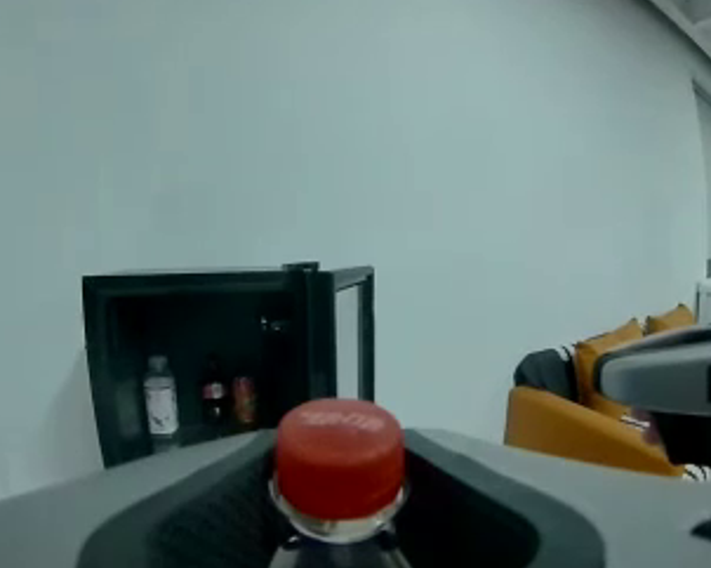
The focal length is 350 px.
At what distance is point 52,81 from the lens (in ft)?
2.20

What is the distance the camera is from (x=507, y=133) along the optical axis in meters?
1.25

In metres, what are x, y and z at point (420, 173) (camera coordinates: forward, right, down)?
(1.114, 0.213, -0.360)

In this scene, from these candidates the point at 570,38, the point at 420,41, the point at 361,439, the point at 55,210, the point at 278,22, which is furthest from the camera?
the point at 570,38

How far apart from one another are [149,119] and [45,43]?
390 mm

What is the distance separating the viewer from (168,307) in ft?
2.56

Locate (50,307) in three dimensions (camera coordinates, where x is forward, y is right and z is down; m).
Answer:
(0.733, -0.774, 0.069)

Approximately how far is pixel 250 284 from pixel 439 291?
74.9cm

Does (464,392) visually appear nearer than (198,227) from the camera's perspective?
No

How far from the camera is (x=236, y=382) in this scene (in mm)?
836

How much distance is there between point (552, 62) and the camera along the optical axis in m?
1.35

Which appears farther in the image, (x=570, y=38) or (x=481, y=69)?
(x=570, y=38)

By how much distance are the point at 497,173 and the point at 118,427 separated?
4.436ft

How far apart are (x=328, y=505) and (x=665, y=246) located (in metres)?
2.60

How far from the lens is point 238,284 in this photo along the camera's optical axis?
0.57 m

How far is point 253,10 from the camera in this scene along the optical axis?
86.6cm

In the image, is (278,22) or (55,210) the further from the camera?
(278,22)

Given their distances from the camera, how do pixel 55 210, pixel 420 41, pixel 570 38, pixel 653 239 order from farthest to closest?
pixel 653 239 > pixel 570 38 > pixel 420 41 > pixel 55 210

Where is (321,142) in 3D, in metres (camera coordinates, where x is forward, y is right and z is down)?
(0.983, -0.098, -0.412)

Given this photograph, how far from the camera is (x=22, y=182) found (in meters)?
0.67

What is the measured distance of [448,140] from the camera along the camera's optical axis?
3.772 ft

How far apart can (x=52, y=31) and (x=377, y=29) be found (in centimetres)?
99.2

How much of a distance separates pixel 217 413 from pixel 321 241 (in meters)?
0.54
